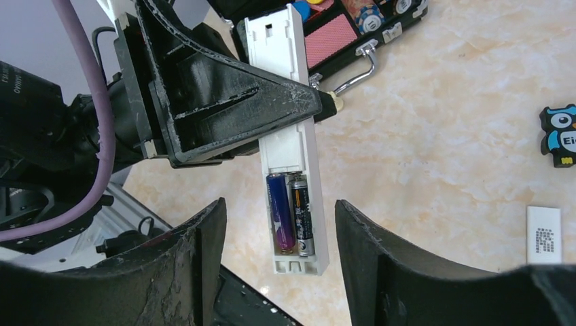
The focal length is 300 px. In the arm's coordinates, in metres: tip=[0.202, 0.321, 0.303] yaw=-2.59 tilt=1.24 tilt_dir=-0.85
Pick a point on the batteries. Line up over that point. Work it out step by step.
Batteries: at (292, 214)
Spot straight below the gripper: (295, 211)
Error right in the picture ≈ -0.003 m
Error up in the picture ≈ -0.002 m
Picture right, in the arm's axes = (cos(yaw), sin(yaw)) = (cos(-2.59), sin(-2.59)) = (-0.852, -0.524)
Picture up, in the arm's axes = (-sin(yaw), cos(yaw)) = (0.524, -0.852)
Move = error right * picture right + error up * picture up = -0.003 * (-0.852, -0.524) + (-0.002) * (0.524, -0.852) = (0.002, 0.003) m
Goal = tip + move = (0.202, 0.321) + (0.002, 0.003) = (0.204, 0.324) m
Distance to move = sqrt(0.002^2 + 0.003^2) = 0.004 m
Lined up before the move (within 0.02 m)? 0.004 < 0.02, so yes
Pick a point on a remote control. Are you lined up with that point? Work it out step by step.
Remote control: at (288, 145)
Spot straight below the gripper: (295, 211)
Error right in the picture ≈ 0.002 m
Error up in the picture ≈ 0.034 m
Picture right, in the arm's axes = (cos(yaw), sin(yaw)) = (cos(-2.59), sin(-2.59)) = (-0.852, -0.524)
Picture up, in the arm's axes = (-sin(yaw), cos(yaw)) = (0.524, -0.852)
Move = error right * picture right + error up * picture up = 0.002 * (-0.852, -0.524) + 0.034 * (0.524, -0.852) = (0.016, -0.030) m
Goal = tip + move = (0.202, 0.321) + (0.016, -0.030) = (0.218, 0.291) m
Distance to move = sqrt(0.016^2 + (-0.030)^2) = 0.034 m
Lined up (within 0.02 m)? 0.034 >= 0.02, so no
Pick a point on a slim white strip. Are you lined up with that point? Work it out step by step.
Slim white strip: at (544, 234)
Spot straight below the gripper: (295, 211)
Error right in the picture ≈ 0.179 m
Error up in the picture ≈ 0.003 m
Picture right, in the arm's axes = (cos(yaw), sin(yaw)) = (cos(-2.59), sin(-2.59)) = (-0.852, -0.524)
Picture up, in the arm's axes = (-sin(yaw), cos(yaw)) = (0.524, -0.852)
Move = error right * picture right + error up * picture up = 0.179 * (-0.852, -0.524) + 0.003 * (0.524, -0.852) = (-0.151, -0.096) m
Goal = tip + move = (0.202, 0.321) + (-0.151, -0.096) = (0.051, 0.225) m
Distance to move = sqrt((-0.151)^2 + (-0.096)^2) = 0.179 m
Lined up (within 0.02 m)? 0.179 >= 0.02, so no
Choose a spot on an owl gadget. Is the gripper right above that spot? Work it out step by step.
Owl gadget: at (560, 132)
Spot straight below the gripper: (295, 211)
Error right in the picture ≈ 0.214 m
Error up in the picture ≈ 0.110 m
Picture right, in the arm's axes = (cos(yaw), sin(yaw)) = (cos(-2.59), sin(-2.59)) = (-0.852, -0.524)
Picture up, in the arm's axes = (-sin(yaw), cos(yaw)) = (0.524, -0.852)
Move = error right * picture right + error up * picture up = 0.214 * (-0.852, -0.524) + 0.110 * (0.524, -0.852) = (-0.125, -0.206) m
Goal = tip + move = (0.202, 0.321) + (-0.125, -0.206) = (0.077, 0.115) m
Distance to move = sqrt((-0.125)^2 + (-0.206)^2) = 0.241 m
Lined up (within 0.02 m)? 0.241 >= 0.02, so no
